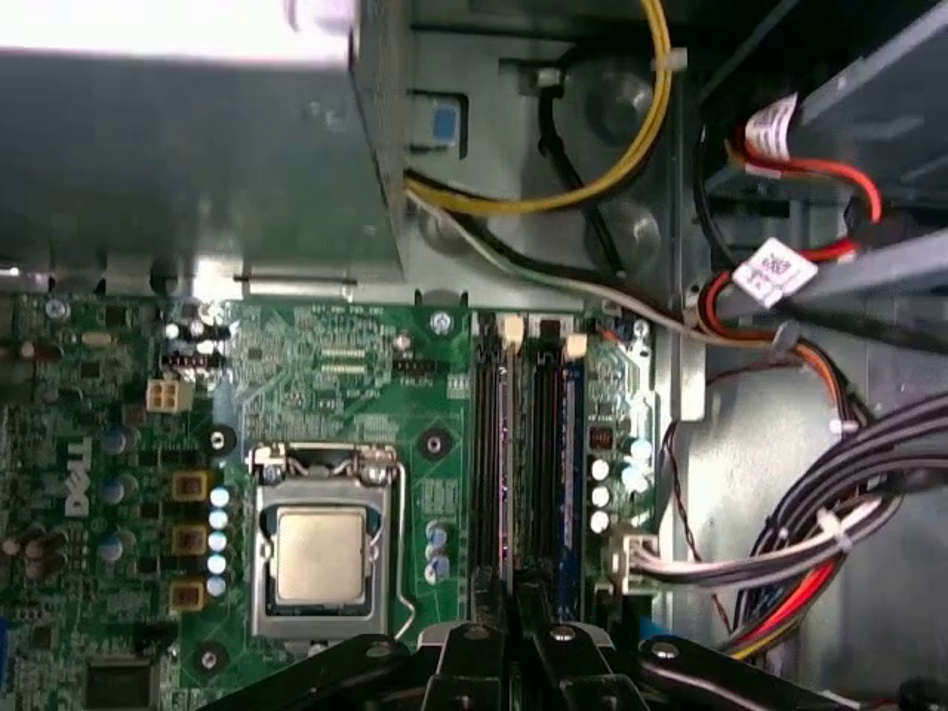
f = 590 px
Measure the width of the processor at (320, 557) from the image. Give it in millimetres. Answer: 30 mm
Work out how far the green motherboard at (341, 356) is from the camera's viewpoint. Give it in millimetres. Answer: 209 mm
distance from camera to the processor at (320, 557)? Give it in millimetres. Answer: 199 mm
